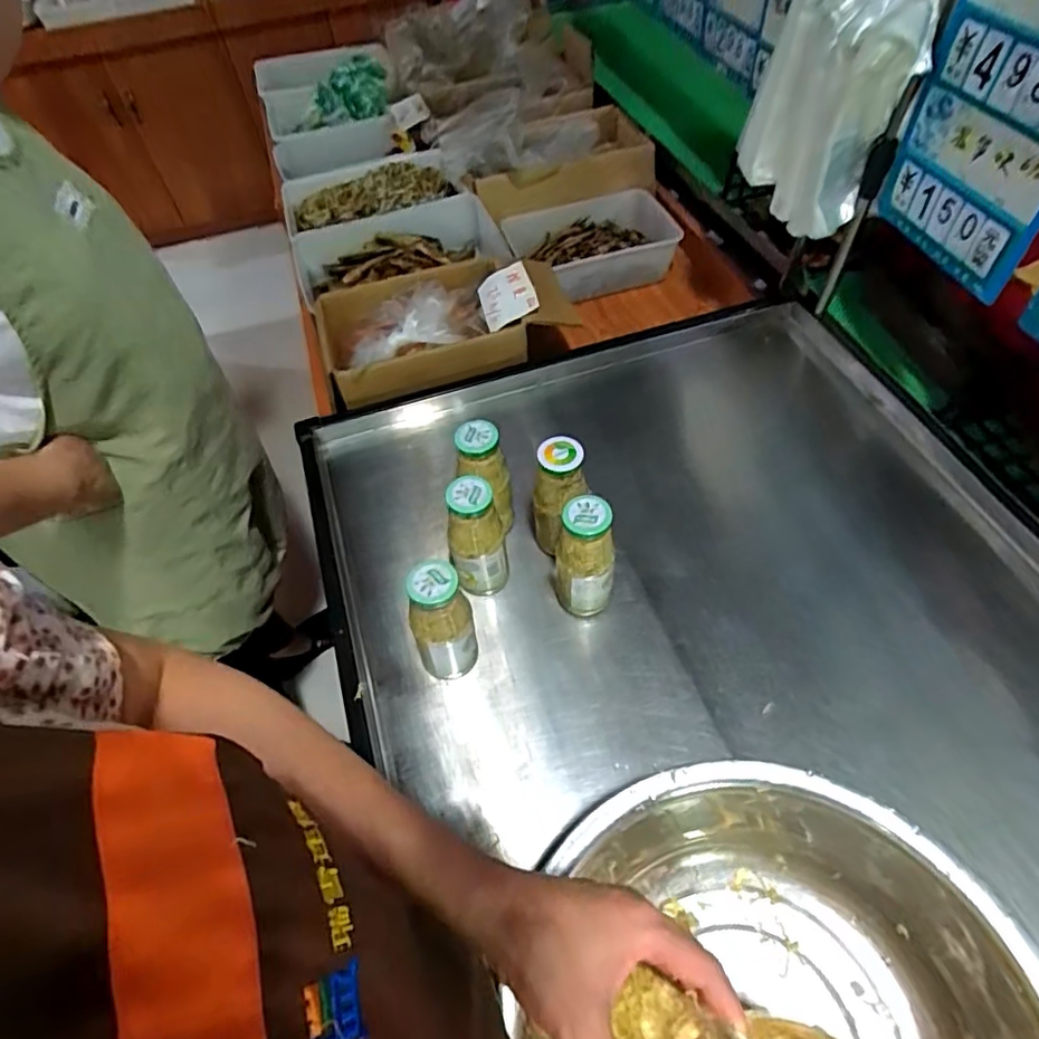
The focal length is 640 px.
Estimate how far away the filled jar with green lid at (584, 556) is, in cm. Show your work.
Endpoints: (587, 494), (582, 618)
True size ~ 13.9 cm
Size in pixels = sqrt((587 - 582)**2 + (618 - 494)**2) = 124 px
Depth = focal length * true size / size in pixels = 640 * 13.9 / 124 = 71.7 cm
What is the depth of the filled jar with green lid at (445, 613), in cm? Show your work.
Endpoints: (426, 561), (455, 679)
True size ~ 12.8 cm
Size in pixels = sqrt((455 - 426)**2 + (679 - 561)**2) = 122 px
Depth = focal length * true size / size in pixels = 640 * 12.8 / 122 = 67.1 cm
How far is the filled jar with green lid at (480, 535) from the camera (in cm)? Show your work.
Endpoints: (469, 474), (483, 596)
True size ~ 14.3 cm
Size in pixels = sqrt((483 - 469)**2 + (596 - 474)**2) = 123 px
Depth = focal length * true size / size in pixels = 640 * 14.3 / 123 = 74.4 cm
